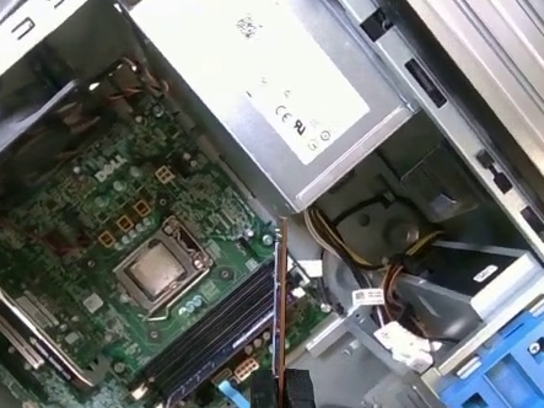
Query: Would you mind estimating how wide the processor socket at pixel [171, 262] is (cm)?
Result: Approximately 6.8 cm.
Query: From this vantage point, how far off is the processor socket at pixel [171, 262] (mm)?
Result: Close to 381 mm.
